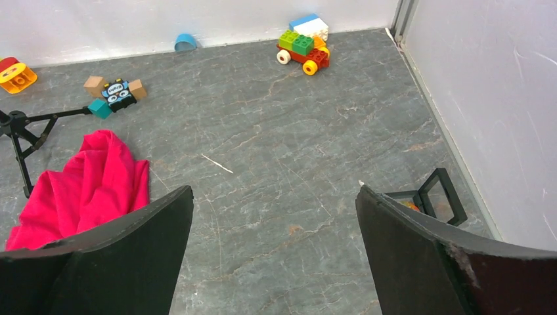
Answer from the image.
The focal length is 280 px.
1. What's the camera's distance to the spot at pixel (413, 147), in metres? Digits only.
0.458
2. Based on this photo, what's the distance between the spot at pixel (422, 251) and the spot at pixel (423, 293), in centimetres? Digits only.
1.2
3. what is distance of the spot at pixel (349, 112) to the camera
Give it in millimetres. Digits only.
505
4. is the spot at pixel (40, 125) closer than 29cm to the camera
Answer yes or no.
No
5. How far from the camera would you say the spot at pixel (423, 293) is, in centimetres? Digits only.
8.1
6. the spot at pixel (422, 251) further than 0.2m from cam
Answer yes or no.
No
